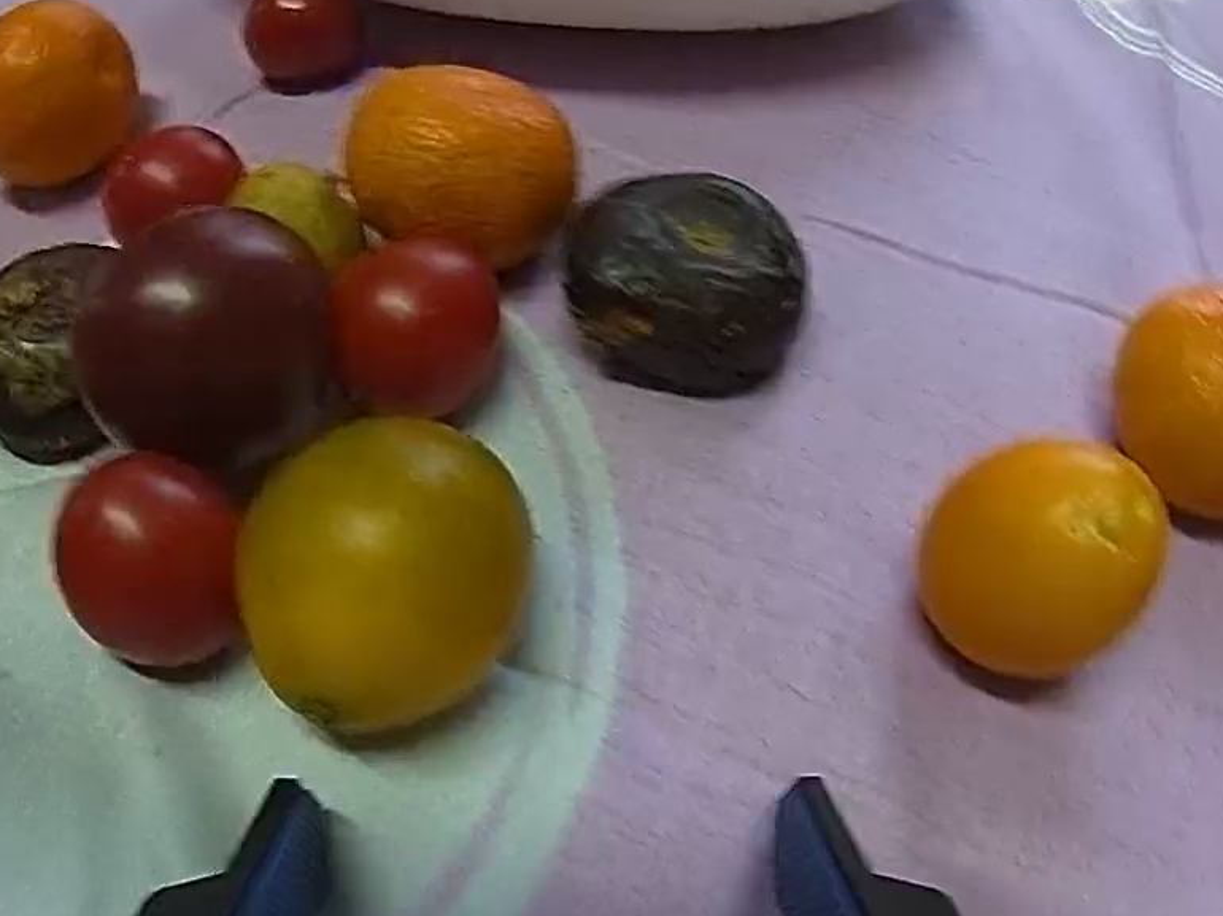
> To drag a cursor across this photo from the orange located at (1044, 540) to the yellow-green fruit located at (383, 548), which way would you move the mouse, left or right?
left
> Suppose something hits the yellow-green fruit located at (383, 548) on the side opposite the orange located at (1044, 540). Does the yellow-green fruit located at (383, 548) move right or left in the image?
right
